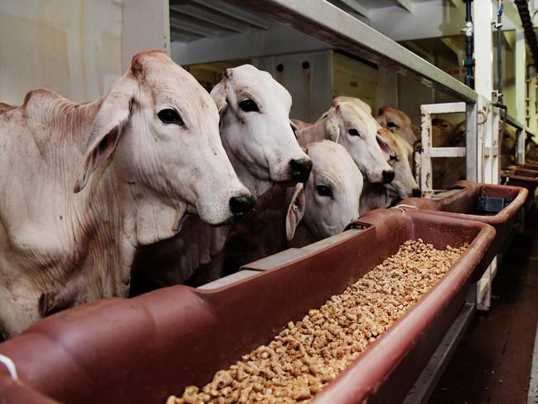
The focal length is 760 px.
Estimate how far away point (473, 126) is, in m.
4.13
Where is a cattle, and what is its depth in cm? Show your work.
Location: (252, 164)
Endpoints: (138, 294), (282, 86)
Span in pixels = √((282 − 138)² + (294 − 86)²) = 253 px
Actual span ≈ 94.2 cm
Distance from the camera = focal length × actual span / span in pixels = 760 × 94.2 / 253 = 283.0 cm
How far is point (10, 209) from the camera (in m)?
2.28
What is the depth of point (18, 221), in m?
2.28
